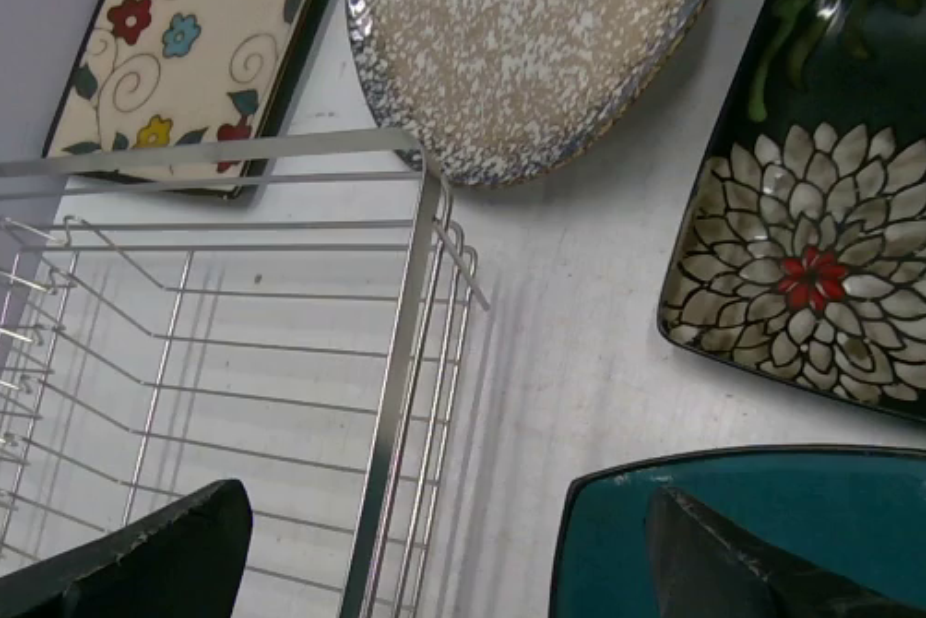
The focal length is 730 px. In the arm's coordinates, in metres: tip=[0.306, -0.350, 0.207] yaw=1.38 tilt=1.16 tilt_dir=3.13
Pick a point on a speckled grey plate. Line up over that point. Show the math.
Speckled grey plate: at (506, 67)
Spot straight below the gripper: (624, 550)
Gap right in the picture ≈ -0.043 m
Gap up in the picture ≈ 0.236 m
Picture right, in the arm's axes = (cos(yaw), sin(yaw)) = (cos(1.38), sin(1.38)) = (0.190, 0.982)
Picture up, in the arm's axes = (-sin(yaw), cos(yaw)) = (-0.982, 0.190)
Move = gap right * picture right + gap up * picture up = -0.043 * (0.190, 0.982) + 0.236 * (-0.982, 0.190) = (-0.240, 0.003) m
New position = tip + move = (0.306, -0.350) + (-0.240, 0.003) = (0.066, -0.347) m
Distance to move = sqrt((-0.240)^2 + 0.003^2) = 0.240 m
Lined up to begin with (within 0.02 m)? 0.240 >= 0.02, so no
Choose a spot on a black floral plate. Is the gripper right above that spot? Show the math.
Black floral plate: at (875, 257)
Spot straight below the gripper: (624, 550)
Gap right in the picture ≈ 0.108 m
Gap up in the picture ≈ 0.117 m
Picture right, in the arm's axes = (cos(yaw), sin(yaw)) = (cos(1.38), sin(1.38)) = (0.190, 0.982)
Picture up, in the arm's axes = (-sin(yaw), cos(yaw)) = (-0.982, 0.190)
Move = gap right * picture right + gap up * picture up = 0.108 * (0.190, 0.982) + 0.117 * (-0.982, 0.190) = (-0.094, 0.128) m
New position = tip + move = (0.306, -0.350) + (-0.094, 0.128) = (0.212, -0.222) m
Distance to move = sqrt((-0.094)^2 + 0.128^2) = 0.159 m
Lined up (within 0.02 m)? 0.159 >= 0.02, so no
